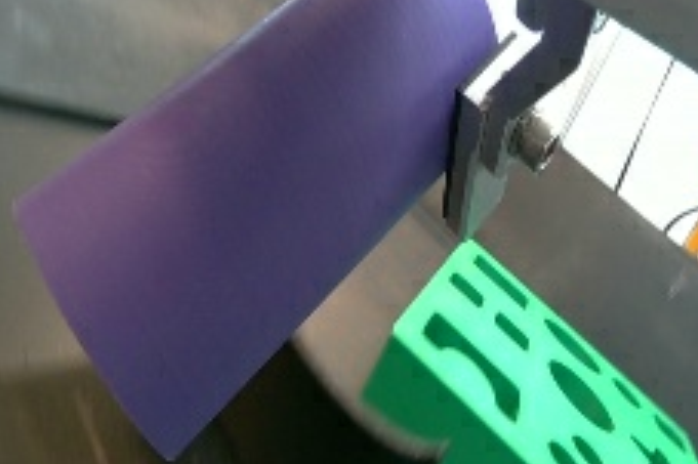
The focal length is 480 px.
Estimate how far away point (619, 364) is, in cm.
50.2
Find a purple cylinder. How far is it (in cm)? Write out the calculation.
Position in the image: (195, 238)
Endpoints: (80, 339), (493, 34)
Span in the image = sqrt((493 - 80)^2 + (339 - 34)^2) = 513 px
True span ≈ 10.5 cm
Depth = focal length * true span / span in the image = 480 * 10.5 / 513 = 9.8 cm
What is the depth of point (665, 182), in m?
1.581
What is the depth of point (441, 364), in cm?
25.2
